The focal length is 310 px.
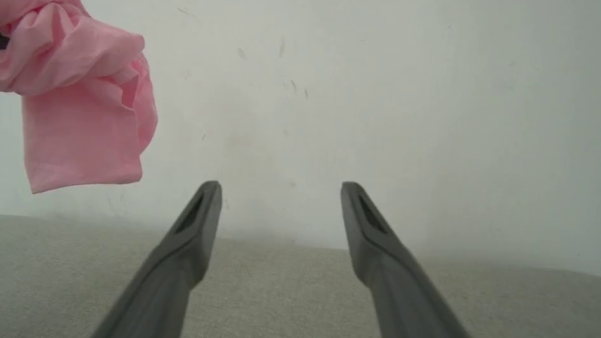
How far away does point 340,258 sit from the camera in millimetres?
404

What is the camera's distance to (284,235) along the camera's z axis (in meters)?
0.567

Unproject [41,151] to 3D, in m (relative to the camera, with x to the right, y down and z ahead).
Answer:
(-0.242, -0.015, 0.272)

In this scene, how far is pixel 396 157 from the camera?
1.549 feet

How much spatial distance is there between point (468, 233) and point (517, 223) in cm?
6.7

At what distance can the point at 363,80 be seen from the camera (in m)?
0.438

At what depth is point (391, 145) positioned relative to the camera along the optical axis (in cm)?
46.6

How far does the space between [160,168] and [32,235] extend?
8.45 inches

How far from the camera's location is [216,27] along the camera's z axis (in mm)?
448

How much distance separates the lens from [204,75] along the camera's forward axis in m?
0.480

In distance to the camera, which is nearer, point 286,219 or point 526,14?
point 526,14

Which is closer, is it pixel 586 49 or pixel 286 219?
pixel 586 49

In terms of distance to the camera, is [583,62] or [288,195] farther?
[288,195]

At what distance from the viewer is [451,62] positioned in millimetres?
407

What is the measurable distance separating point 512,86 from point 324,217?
32.5 cm

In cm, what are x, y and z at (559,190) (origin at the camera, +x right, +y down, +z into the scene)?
(35.6, 3.0, 44.5)

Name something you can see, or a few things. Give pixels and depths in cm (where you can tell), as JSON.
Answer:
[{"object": "pale wall", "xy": [418, 51], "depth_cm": 41.0}, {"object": "grey worktop", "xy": [284, 305], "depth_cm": 31.9}, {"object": "garment", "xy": [69, 89]}]

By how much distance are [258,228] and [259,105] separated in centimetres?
22.8
